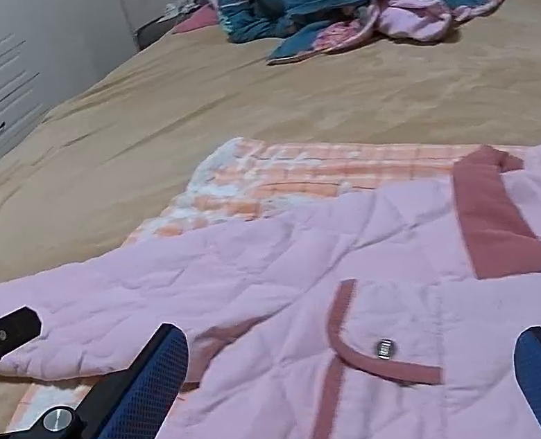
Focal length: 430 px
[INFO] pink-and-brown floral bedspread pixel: pink-and-brown floral bedspread not visible
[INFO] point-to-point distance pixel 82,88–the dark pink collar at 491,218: 243 cm
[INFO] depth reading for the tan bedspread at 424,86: 65 cm
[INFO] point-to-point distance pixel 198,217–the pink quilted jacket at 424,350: 33 cm
